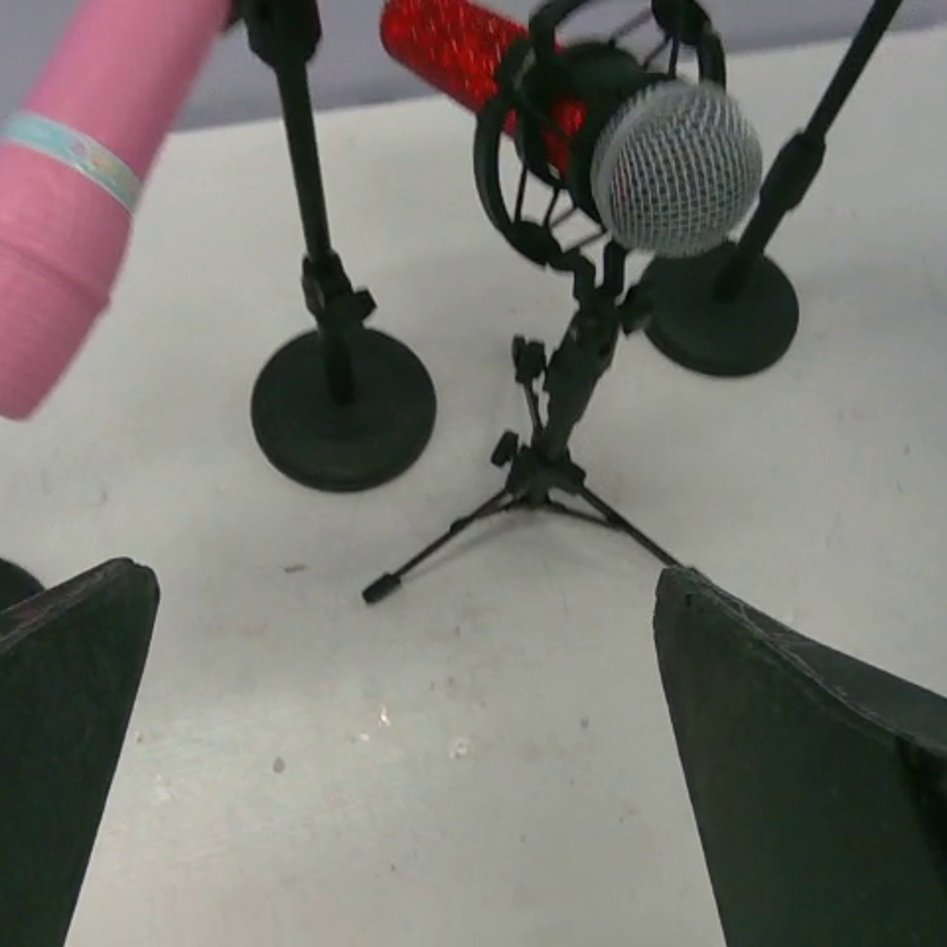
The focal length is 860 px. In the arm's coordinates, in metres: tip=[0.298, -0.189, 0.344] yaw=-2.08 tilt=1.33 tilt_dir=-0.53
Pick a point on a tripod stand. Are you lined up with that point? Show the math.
Tripod stand: pixel (559, 379)
Spot straight below the gripper: (381, 790)
Offset right in the image ~ 0.072 m
Offset up in the image ~ 0.156 m
Image right, in the arm's axes = (cos(yaw), sin(yaw)) = (cos(-2.08), sin(-2.08)) = (-0.487, -0.873)
Image up, in the arm's axes = (-sin(yaw), cos(yaw)) = (0.873, -0.487)
Move = offset right * image right + offset up * image up = 0.072 * (-0.487, -0.873) + 0.156 * (0.873, -0.487) = (0.101, -0.139) m
Goal = tip + move = (0.298, -0.189) + (0.101, -0.139) = (0.399, -0.328) m
Distance to move = sqrt(0.101**2 + (-0.139)**2) = 0.172 m
Lined up (within 0.02 m)? 0.172 >= 0.02, so no
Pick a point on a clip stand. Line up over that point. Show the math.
Clip stand: pixel (344, 389)
Spot straight below the gripper: (381, 790)
Offset right in the image ~ -0.029 m
Offset up in the image ~ 0.221 m
Image right, in the arm's axes = (cos(yaw), sin(yaw)) = (cos(-2.08), sin(-2.08)) = (-0.487, -0.873)
Image up, in the arm's axes = (-sin(yaw), cos(yaw)) = (0.873, -0.487)
Move = offset right * image right + offset up * image up = -0.029 * (-0.487, -0.873) + 0.221 * (0.873, -0.487) = (0.207, -0.082) m
Goal = tip + move = (0.298, -0.189) + (0.207, -0.082) = (0.505, -0.271) m
Distance to move = sqrt(0.207**2 + (-0.082)**2) = 0.223 m
Lined up before moving (within 0.02 m)? 0.223 >= 0.02, so no
